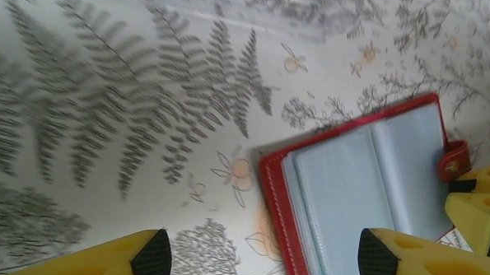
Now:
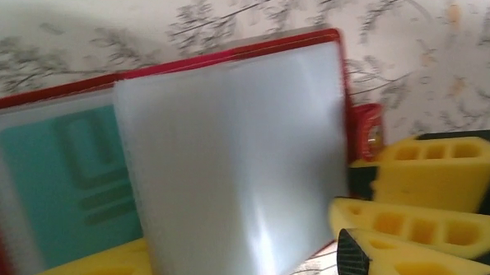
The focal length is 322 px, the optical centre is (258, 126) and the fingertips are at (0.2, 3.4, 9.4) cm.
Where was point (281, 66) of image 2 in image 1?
[407, 119]
